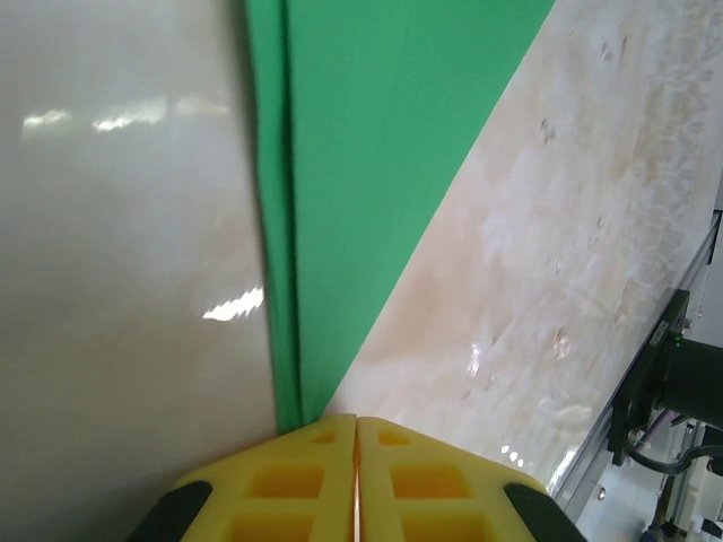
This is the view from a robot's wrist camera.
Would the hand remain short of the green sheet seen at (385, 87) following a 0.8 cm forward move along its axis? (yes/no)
yes
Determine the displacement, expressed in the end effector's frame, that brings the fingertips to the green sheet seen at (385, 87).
right: 0.5 cm, then up: 6.7 cm, then forward: 2.0 cm
